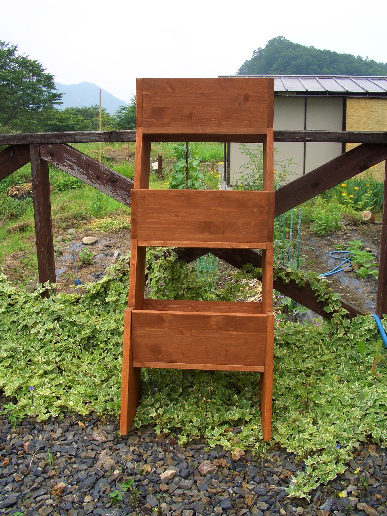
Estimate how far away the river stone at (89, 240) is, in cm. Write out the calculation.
Opposite edges: (81, 240), (97, 240)
Physical span ~ 15.8 cm
Span in pixels = 97 - 81 = 16 px
Focal length ~ 520 px
Distance = focal length * physical span / span in pixels = 520 * 15.8 / 16 = 513.5 cm
